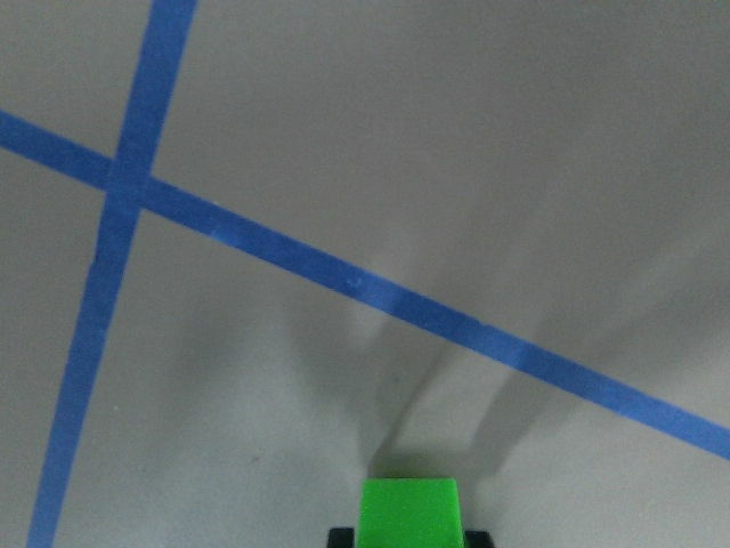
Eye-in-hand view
Question: Give me the range from the camera to the point at (607,179).
Answer: Approximately 5.4 in.

Question: Could you estimate how far the point at (542,106) is from the camera?
Answer: Approximately 5.2 in.

Question: How far off is the point at (542,106) from the point at (568,320)?
Answer: Approximately 2.5 in.

Question: What depth does the camera see the point at (568,320) at?
Answer: Approximately 6.1 in.

Question: Please determine how far apart the point at (607,179) and the point at (201,365) are.
Answer: Approximately 5.2 in.

Question: Check whether the distance from the camera to the point at (502,195) exceeds 2 in.
Answer: Yes.

